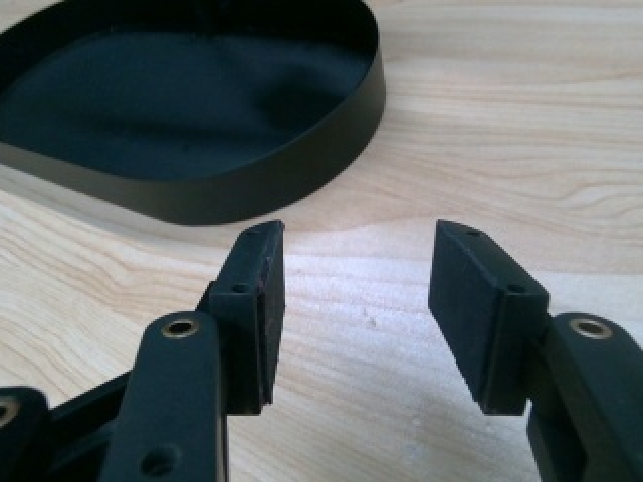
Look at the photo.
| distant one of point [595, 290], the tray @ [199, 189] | the tray @ [199, 189] |
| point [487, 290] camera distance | 77 mm |
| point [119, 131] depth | 253 mm |
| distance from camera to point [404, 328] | 145 mm |
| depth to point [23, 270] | 205 mm |
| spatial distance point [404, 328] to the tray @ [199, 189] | 94 mm |
